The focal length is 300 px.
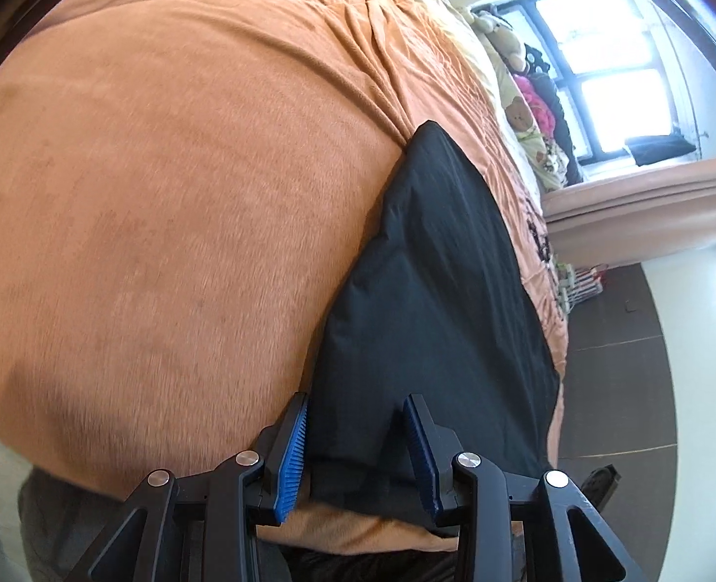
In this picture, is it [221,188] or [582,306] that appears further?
[582,306]

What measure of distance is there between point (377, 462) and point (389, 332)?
0.062 metres

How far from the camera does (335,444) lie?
9.9 centimetres

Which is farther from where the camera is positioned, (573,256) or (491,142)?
(573,256)

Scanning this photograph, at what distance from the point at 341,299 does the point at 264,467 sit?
0.265 ft

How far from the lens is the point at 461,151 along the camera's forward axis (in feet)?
0.879

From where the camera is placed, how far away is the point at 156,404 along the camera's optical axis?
0.244 feet

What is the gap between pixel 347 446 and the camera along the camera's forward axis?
3.96 inches

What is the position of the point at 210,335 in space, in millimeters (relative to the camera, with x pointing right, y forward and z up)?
(-50, 95, -14)

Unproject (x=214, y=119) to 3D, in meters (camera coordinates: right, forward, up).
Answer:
(-0.065, 0.114, 0.081)

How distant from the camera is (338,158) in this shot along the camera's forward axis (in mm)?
176

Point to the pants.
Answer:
(430, 295)

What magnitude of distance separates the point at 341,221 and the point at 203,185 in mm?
78

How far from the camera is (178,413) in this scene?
0.079 m

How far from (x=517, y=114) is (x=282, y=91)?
5.410ft

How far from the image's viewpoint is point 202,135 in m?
0.108

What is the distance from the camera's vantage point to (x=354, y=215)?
0.570 ft

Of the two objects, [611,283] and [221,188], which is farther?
[611,283]
